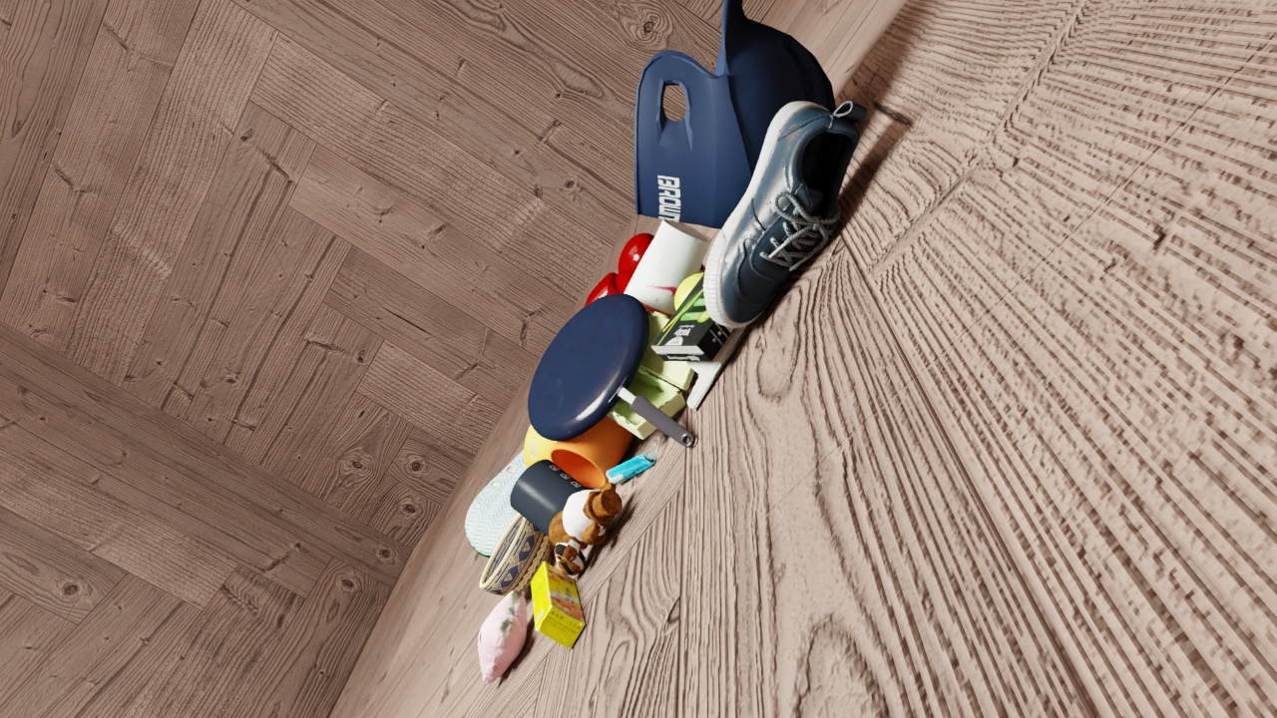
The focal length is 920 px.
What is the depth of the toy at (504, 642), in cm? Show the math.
Edges: (527, 602), (480, 673)
Actual size across the line of sight ≈ 9.7 cm
Size in the image = sqrt((527 - 480)^2 + (673 - 602)^2) = 85 px
Depth = focal length * actual size / size in the image = 920 * 9.7 / 85 = 105.0 cm
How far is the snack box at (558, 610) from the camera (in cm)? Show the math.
Edges: (557, 569), (558, 643)
Actual size across the line of sight ≈ 7.6 cm
Size in the image = sqrt((558 - 557)^2 + (643 - 569)^2) = 74 px
Depth = focal length * actual size / size in the image = 920 * 7.6 / 74 = 94.5 cm
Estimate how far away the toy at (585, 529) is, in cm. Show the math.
Edges: (613, 484), (555, 565)
Actual size across the line of sight ≈ 10.5 cm
Size in the image = sqrt((613 - 555)^2 + (565 - 484)^2) = 100 px
Depth = focal length * actual size / size in the image = 920 * 10.5 / 100 = 96.6 cm
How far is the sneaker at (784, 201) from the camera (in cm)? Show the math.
Edges: (845, 100), (735, 329)
Actual size across the line of sight ≈ 23.8 cm
Size in the image = sqrt((845 - 735)^2 + (329 - 100)^2) = 254 px
Depth = focal length * actual size / size in the image = 920 * 23.8 / 254 = 86.2 cm
